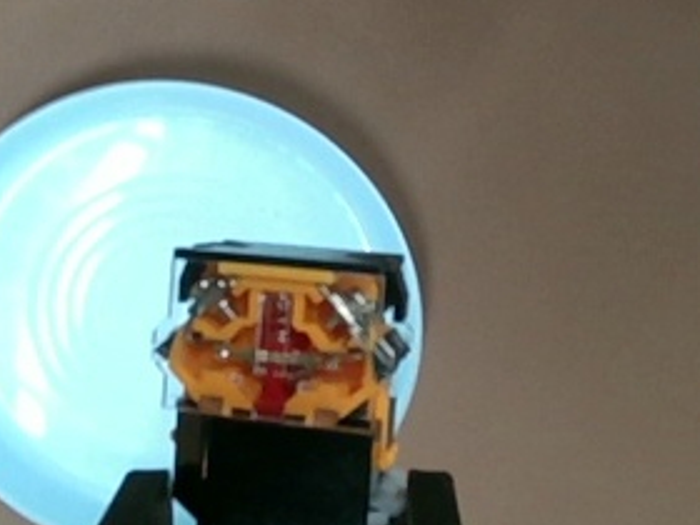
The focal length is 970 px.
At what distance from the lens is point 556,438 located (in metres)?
0.400

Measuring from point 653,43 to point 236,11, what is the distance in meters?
0.154

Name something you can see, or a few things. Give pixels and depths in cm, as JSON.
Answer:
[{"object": "orange switch", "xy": [286, 378], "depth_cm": 13.9}, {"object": "glossy light-blue plate", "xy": [26, 308], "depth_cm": 36.1}]

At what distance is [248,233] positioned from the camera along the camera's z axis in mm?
359

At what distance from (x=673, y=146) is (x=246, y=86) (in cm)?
16.3

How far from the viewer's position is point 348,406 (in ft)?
0.454

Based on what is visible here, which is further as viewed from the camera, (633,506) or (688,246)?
(633,506)

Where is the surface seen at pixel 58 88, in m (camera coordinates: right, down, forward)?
(-0.105, -0.063, 0.345)

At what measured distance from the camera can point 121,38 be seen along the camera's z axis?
0.341m

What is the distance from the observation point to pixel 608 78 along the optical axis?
357mm

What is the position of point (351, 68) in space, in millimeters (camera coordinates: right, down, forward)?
(0, -71, 350)

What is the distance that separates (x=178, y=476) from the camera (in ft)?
0.468

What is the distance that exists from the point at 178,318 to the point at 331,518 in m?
0.037

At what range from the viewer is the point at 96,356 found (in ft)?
1.211

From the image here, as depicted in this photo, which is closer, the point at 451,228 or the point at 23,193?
the point at 23,193

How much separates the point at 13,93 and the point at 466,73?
16.4 centimetres

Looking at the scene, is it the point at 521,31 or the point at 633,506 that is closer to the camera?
the point at 521,31

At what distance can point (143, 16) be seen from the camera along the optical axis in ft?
1.112
